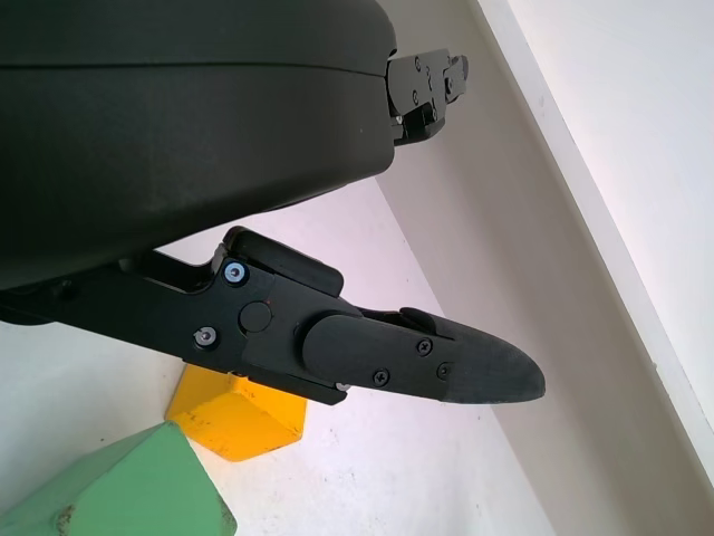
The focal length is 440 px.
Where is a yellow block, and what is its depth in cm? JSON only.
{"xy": [235, 415], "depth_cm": 19.5}
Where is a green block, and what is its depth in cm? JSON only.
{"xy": [124, 491], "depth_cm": 12.3}
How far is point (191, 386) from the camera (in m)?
0.205
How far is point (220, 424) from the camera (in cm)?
20.0
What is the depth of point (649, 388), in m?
0.579
